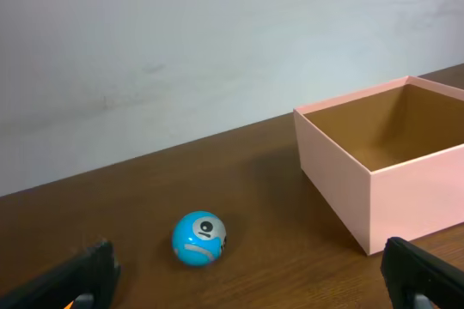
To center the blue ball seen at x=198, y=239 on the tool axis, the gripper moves 2.1 inches to the left and 5.1 inches down.
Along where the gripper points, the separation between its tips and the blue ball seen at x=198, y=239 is 5.8 inches.
